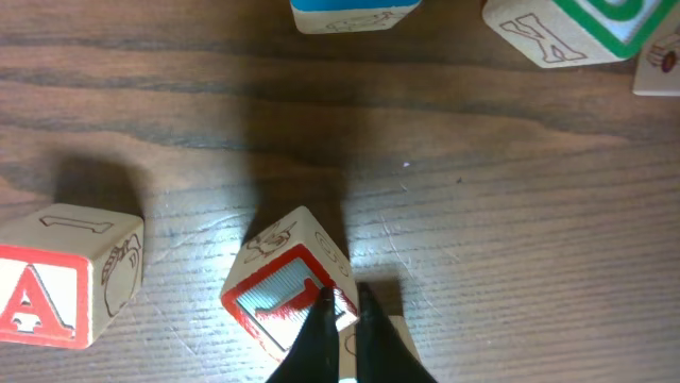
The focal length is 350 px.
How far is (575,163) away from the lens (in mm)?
122

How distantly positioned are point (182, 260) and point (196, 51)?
0.231ft

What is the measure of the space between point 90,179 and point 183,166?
31 millimetres

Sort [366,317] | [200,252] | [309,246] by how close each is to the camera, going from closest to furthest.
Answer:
[366,317], [309,246], [200,252]

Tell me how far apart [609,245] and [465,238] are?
5.8 cm

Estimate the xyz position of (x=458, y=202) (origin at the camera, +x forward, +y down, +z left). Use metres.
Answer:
(0.123, 0.005, -0.044)

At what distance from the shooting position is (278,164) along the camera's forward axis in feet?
0.378

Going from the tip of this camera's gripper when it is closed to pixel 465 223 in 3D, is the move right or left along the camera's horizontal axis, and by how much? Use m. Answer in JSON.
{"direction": "right", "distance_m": 0.047}

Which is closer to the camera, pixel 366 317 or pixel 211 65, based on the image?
pixel 366 317

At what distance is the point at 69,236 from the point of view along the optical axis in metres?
0.096

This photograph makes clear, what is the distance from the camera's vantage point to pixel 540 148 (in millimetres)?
120

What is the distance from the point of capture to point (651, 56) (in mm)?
109

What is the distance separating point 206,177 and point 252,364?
77 millimetres

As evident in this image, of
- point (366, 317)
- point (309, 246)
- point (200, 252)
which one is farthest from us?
point (200, 252)

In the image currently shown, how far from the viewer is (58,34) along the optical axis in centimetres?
10.0

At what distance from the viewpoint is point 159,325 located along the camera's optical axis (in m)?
0.129

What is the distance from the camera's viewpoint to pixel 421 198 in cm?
12.2

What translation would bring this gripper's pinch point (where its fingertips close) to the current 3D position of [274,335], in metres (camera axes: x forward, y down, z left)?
(0.001, 0.006, 0.017)

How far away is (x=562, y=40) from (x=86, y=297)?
14.4 centimetres

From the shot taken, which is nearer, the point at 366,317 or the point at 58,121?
the point at 366,317

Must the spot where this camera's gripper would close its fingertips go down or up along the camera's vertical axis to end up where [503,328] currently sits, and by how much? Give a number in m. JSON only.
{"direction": "down", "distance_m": 0.021}

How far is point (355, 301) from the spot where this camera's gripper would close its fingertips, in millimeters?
8

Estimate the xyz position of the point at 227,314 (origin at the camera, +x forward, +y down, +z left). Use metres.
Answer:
(0.129, 0.047, 0.041)

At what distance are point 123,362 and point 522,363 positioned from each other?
0.162 meters

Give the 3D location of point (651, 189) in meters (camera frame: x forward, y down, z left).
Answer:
(0.127, 0.000, -0.118)

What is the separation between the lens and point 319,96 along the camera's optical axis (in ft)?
0.361
